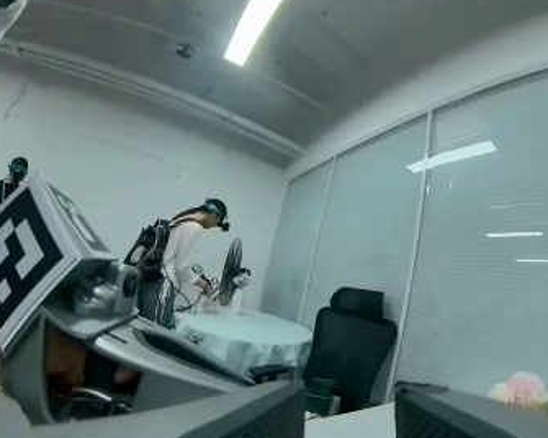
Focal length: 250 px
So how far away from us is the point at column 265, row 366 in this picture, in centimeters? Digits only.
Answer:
118.8
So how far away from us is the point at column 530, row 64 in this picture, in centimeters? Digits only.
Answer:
78.6
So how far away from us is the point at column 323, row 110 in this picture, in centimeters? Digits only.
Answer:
311.2
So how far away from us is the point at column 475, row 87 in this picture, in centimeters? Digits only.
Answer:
108.5
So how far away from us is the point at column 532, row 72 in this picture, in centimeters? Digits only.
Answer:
75.7
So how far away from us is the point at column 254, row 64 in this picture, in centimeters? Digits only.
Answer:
286.8
